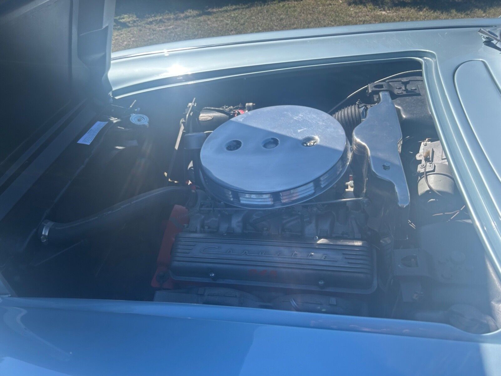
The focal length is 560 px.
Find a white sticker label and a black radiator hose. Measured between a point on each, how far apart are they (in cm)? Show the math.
White sticker label: pixel (92, 133), depth ~ 143.9 cm
Black radiator hose: pixel (115, 215), depth ~ 132.6 cm
Gap in the image plane ~ 22.3 cm
Depth gap = 143.9 - 132.6 = 11.3 cm
Total distance = sqrt(gap in the image plane**2 + depth gap**2) = sqrt(22.3**2 + 11.3**2) = 25.0 cm
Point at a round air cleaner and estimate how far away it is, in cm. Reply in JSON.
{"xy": [275, 157], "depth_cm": 137.2}
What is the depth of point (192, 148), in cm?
151.9
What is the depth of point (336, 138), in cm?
138.4
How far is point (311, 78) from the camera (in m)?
1.767
